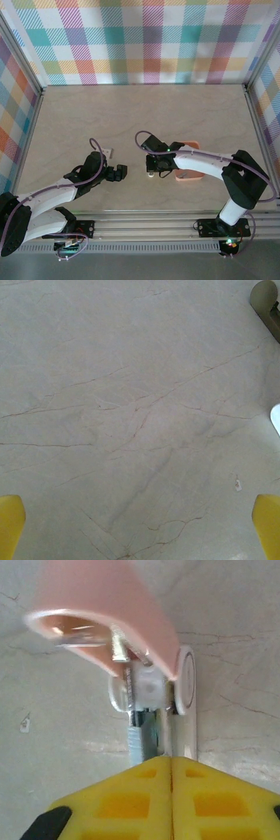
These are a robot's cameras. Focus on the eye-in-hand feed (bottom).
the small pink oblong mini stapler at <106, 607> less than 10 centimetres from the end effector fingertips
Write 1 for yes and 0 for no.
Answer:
1
